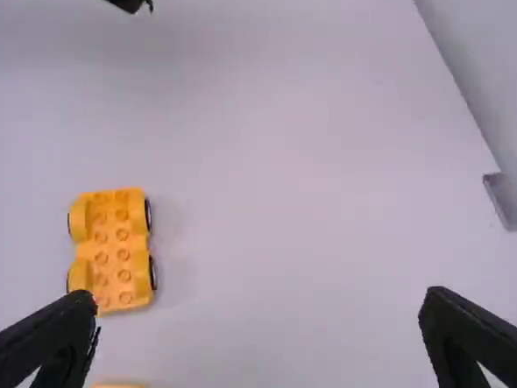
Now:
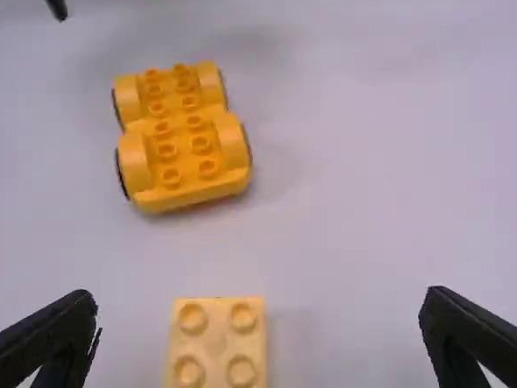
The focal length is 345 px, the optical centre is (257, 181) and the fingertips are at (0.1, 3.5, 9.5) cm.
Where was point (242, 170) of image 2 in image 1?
[145, 298]
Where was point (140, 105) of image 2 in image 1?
[86, 232]
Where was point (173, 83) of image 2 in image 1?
[112, 212]
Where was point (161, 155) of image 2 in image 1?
[97, 280]
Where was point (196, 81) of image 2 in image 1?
[128, 212]
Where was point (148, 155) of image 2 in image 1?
[88, 281]
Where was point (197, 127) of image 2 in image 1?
[123, 259]
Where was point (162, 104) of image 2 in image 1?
[102, 232]
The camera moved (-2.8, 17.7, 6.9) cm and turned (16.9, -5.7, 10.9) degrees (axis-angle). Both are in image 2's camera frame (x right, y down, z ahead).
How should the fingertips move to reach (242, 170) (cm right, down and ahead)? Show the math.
Same point in image 1: (145, 298)
Lens distortion: small
With the camera's turn undone = (145, 298) rotated by (-16.9, 5.7, -10.9) degrees = (204, 443)
Shift in y = 443 - 170 = 273 px
Pixels from centre = 443 - 181 = 262 px
Depth = (focal length · move down - pixels from centre · move ahead) / shift = (345 · 17.7 - 262 · 6.9) / 273 = (6106.5 - 1807.8) / 273 = 4298.7 / 273 = 15.7 cm
Right of the camera = (x - centre x) · depth / focal length = (242 - 257) · 15.7 / 345 = -0.7 cm
Down from the camera = (y - centre y) · depth / focal length = (170 - 181) · 15.7 / 345 = -0.5 cm
Offset = (right, down, depth) - fingertips = (-0.7, -0.5, 15.7) - (0.1, 3.5, 9.5) = (-0.8, -4.0, 6.2) cm
Between the fingers? no
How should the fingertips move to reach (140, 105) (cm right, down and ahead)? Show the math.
Same point in image 1: (86, 232)
Lens distortion: small
With the camera's turn undone = (86, 232) rotated by (-16.9, 5.7, -10.9) degrees = (135, 370)
Shift in y = 370 - 105 = 265 px
Pixels from centre = 370 - 181 = 189 px
Depth = (focal length · move down - pixels from centre · move ahead) / shift = (345 · 17.7 - 189 · 6.9) / 265 = (6106.5 - 1304.1) / 265 = 4802.4 / 265 = 18.1 cm
Right of the camera = (x - centre x) · depth / focal length = (140 - 257) · 18.1 / 345 = -6.1 cm
Down from the camera = (y - centre y) · depth / focal length = (105 - 181) · 18.1 / 345 = -4.0 cm
Offset = (right, down, depth) - fingertips = (-6.1, -4.0, 18.1) - (0.1, 3.5, 9.5) = (-6.2, -7.5, 8.6) cm
Between the fingers? no
